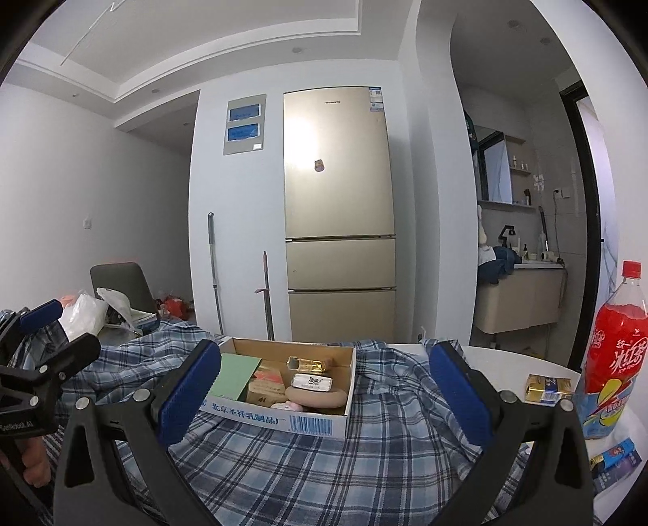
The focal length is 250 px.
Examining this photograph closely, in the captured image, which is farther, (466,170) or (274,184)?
(274,184)

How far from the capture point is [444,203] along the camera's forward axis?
3.802 feet

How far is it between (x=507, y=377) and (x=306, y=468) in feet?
1.161

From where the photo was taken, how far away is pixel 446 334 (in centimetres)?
124.1

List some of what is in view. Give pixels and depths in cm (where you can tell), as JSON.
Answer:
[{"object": "tan soft roll", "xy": [318, 397], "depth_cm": 27.5}, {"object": "open cardboard box", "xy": [284, 421], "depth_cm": 25.0}, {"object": "white table", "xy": [506, 356], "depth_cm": 37.7}, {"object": "gold packet", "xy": [549, 389]}, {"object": "red soda bottle", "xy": [616, 356]}, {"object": "blue plaid shirt", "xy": [324, 457], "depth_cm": 21.2}]

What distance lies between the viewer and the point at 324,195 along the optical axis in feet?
3.732

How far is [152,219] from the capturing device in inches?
105.31

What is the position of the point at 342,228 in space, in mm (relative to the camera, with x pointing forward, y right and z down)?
(1149, 90, -197)

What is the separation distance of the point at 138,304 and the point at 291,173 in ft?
3.170

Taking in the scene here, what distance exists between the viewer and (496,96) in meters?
1.360

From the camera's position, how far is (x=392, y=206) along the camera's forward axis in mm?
1112

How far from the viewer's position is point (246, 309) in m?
1.787

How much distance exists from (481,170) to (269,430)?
6.720 feet

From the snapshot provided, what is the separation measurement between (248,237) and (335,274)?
0.842 meters

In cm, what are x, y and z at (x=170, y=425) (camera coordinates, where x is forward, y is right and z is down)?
(5.8, -5.0, 5.1)

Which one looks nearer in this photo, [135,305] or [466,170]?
[135,305]

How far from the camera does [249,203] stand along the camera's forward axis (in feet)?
5.534

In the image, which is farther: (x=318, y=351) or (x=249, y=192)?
(x=249, y=192)
